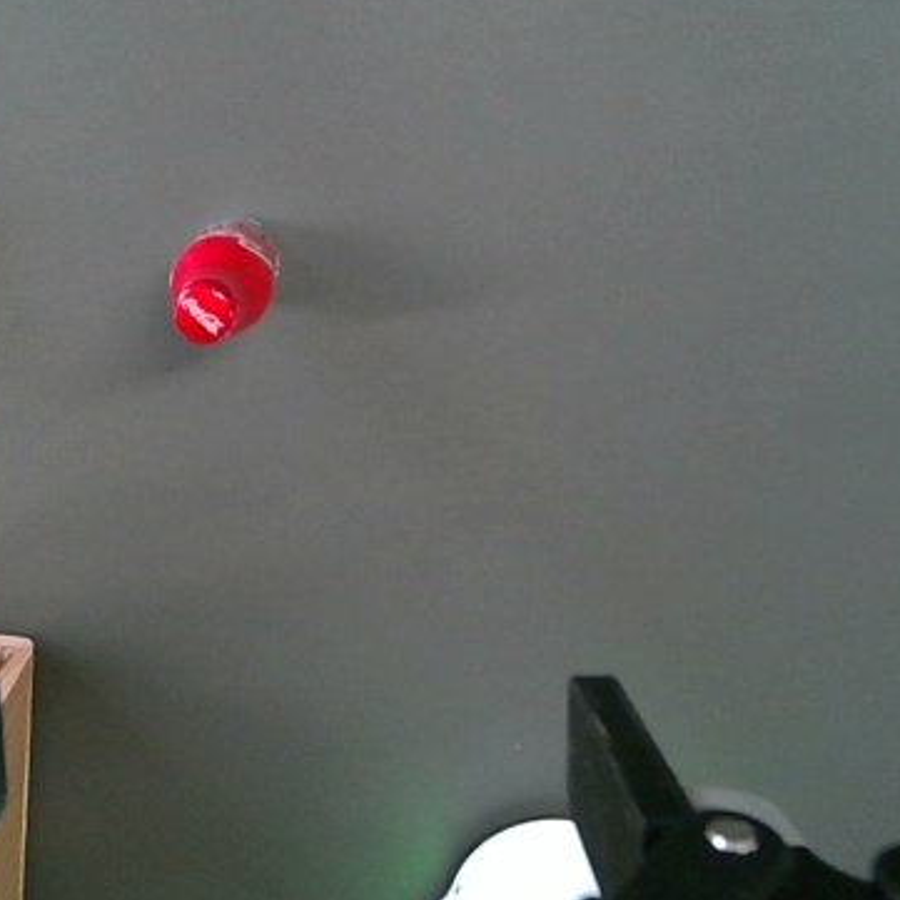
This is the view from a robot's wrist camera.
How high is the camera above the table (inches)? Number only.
23.2
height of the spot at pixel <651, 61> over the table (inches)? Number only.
0.0
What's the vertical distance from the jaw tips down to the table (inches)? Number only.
17.7
